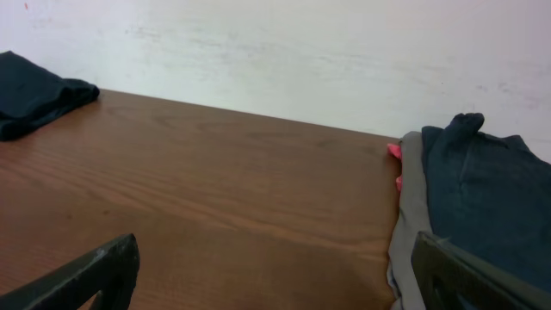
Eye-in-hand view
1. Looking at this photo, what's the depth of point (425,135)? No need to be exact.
49 cm.
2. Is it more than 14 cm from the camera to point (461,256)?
No.
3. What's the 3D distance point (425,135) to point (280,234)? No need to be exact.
33 cm.
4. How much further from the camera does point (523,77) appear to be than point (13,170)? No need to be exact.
12 cm.
